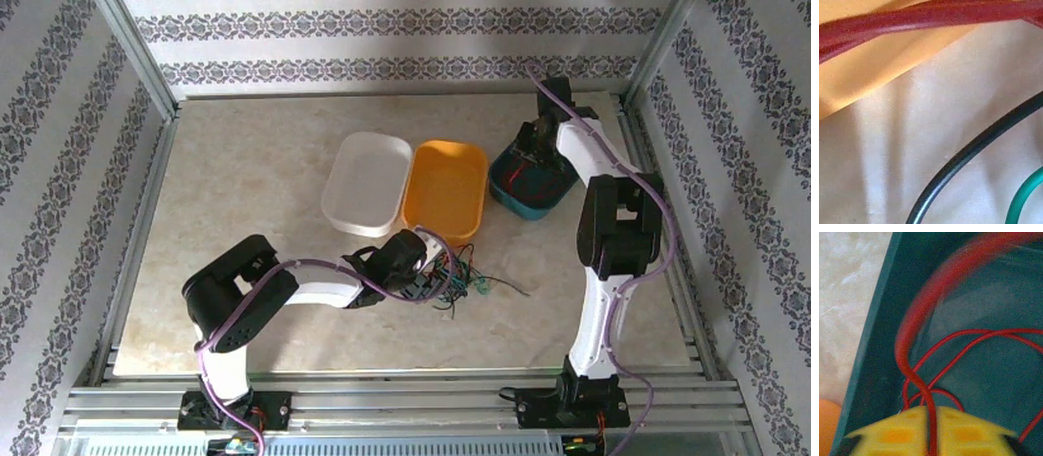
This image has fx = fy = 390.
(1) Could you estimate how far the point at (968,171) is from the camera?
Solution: 102 mm
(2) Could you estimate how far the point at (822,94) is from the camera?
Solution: 103 mm
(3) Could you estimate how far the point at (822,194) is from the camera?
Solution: 108 mm
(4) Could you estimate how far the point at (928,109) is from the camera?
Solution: 110 mm
